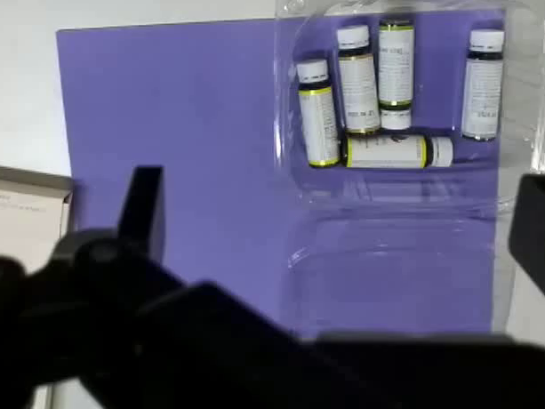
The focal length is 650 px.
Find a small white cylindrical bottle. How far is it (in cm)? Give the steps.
Pixel: (317, 107)
Edges: (310, 60), (324, 167)
Apparent size = sqrt((324 - 310)**2 + (167 - 60)**2) = 108 px
Actual size ~ 7.9 cm
Depth = focal length * actual size / apparent size = 650 * 7.9 / 108 = 47.5 cm
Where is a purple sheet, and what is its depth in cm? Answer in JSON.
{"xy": [167, 84], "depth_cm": 49.2}
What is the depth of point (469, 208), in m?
0.506
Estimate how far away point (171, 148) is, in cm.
50.4
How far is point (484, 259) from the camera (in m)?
0.516
